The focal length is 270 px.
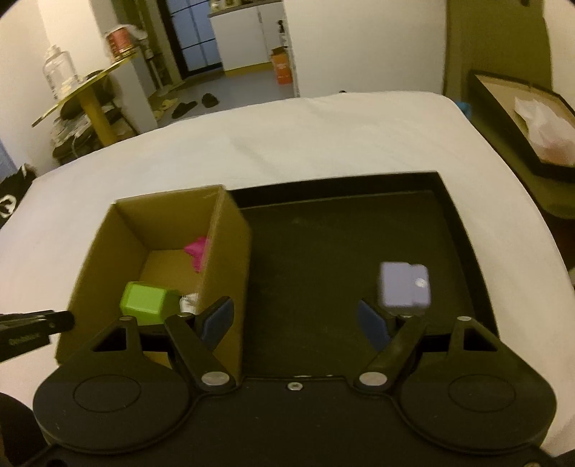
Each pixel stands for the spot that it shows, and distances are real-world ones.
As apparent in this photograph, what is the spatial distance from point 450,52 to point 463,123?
1187 millimetres

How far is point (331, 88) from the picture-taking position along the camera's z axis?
1400mm

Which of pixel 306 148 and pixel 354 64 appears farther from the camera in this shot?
pixel 354 64

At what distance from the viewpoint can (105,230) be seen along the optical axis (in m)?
0.247

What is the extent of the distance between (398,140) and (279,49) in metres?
1.912

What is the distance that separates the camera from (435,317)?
0.747 ft

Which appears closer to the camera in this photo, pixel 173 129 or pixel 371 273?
pixel 371 273

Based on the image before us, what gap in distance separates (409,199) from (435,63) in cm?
147.4

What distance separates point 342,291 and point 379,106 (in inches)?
17.42

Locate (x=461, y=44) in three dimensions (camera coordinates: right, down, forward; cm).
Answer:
(45.1, -52.4, 47.2)

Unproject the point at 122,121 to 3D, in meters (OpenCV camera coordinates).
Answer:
(-1.135, -0.762, 1.369)

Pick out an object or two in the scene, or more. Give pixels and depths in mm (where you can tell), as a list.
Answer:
- black tray (359,252): 288 mm
- green block (144,304): 231 mm
- pink toy (197,252)
- cardboard box (223,244): 224 mm
- lilac block (404,284): 216 mm

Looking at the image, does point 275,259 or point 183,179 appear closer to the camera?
point 275,259

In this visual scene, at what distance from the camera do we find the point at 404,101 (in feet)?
1.684

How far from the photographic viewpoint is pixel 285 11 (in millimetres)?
1025

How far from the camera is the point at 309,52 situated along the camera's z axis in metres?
1.226

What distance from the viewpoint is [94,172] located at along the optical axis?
574mm

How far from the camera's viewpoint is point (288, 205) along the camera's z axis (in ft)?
1.144
